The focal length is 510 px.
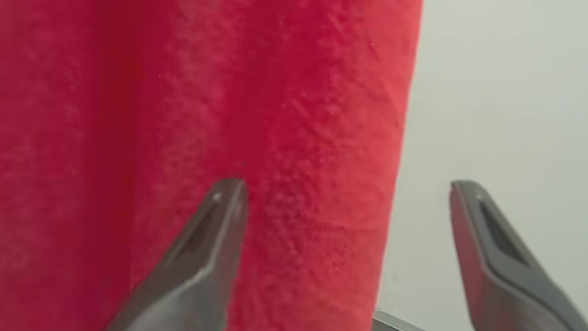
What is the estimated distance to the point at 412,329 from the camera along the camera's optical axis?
2.348 ft

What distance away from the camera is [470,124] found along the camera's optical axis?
1.849 ft

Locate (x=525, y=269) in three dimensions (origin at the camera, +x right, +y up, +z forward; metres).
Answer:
(0.037, -0.017, 0.080)

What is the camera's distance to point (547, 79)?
0.507 m

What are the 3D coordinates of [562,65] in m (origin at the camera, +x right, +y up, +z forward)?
(0.272, 0.102, 0.495)

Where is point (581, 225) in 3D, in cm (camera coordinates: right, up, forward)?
(32.1, -6.8, 54.9)

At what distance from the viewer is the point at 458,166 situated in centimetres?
59.0

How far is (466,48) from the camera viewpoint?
1.750 feet

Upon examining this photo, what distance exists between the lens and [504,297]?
0.077 m

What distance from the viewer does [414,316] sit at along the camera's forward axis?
2.321 ft

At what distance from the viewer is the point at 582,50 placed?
48.3 centimetres

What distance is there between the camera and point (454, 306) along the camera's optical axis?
0.665 meters
